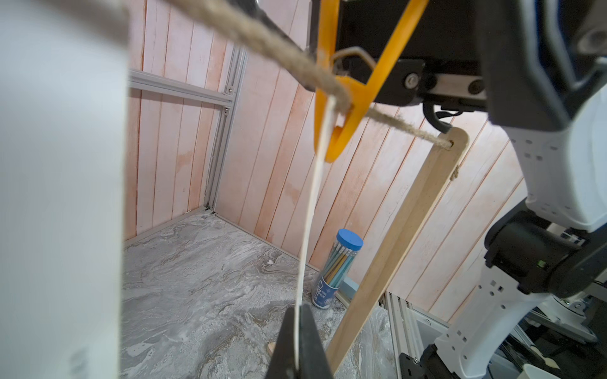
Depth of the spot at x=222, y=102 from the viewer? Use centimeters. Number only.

66.6

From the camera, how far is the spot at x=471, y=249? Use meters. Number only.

0.642

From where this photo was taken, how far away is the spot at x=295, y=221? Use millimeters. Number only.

771

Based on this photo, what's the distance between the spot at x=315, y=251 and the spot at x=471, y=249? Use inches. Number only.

19.1

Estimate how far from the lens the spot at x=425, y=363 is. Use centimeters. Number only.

42.0

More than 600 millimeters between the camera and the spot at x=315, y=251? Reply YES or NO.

YES

